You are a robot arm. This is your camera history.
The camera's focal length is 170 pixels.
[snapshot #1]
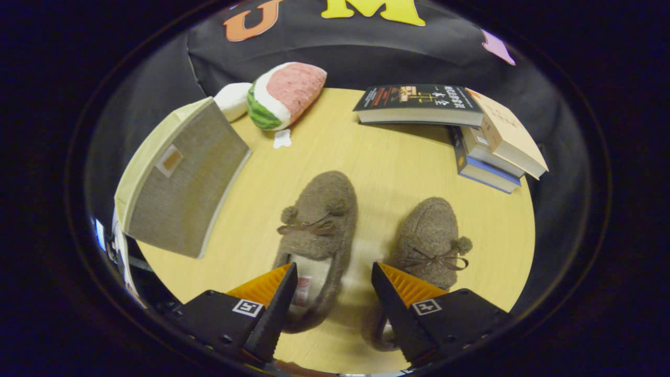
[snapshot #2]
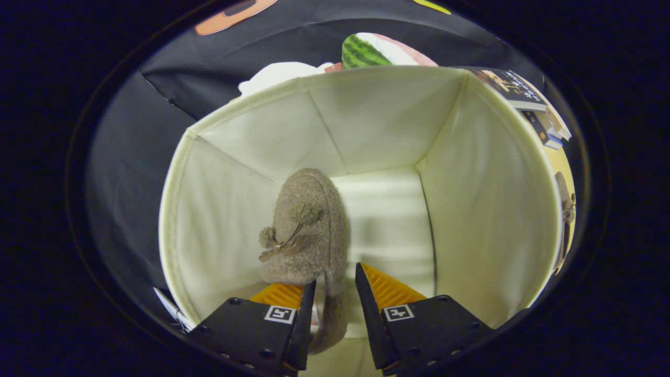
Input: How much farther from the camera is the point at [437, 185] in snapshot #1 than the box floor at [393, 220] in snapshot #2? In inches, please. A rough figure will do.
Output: 3
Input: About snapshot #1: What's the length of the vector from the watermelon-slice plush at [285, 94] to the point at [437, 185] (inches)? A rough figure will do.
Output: 14
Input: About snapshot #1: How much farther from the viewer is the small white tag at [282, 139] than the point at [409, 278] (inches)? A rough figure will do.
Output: 9
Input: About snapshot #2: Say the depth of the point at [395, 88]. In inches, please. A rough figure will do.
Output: 3
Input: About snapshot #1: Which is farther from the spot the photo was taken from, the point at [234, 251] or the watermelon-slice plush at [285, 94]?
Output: watermelon-slice plush at [285, 94]
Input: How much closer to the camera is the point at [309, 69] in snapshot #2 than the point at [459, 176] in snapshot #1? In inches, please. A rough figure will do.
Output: 2
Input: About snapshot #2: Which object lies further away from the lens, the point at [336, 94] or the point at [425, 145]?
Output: point at [425, 145]
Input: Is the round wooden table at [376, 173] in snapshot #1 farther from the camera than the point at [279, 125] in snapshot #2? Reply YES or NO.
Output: YES
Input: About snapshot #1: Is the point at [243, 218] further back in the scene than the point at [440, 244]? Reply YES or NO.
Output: YES
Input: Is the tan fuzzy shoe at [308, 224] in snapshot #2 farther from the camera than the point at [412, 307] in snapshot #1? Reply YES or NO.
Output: YES
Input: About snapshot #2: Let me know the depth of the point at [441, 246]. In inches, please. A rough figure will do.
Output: 6
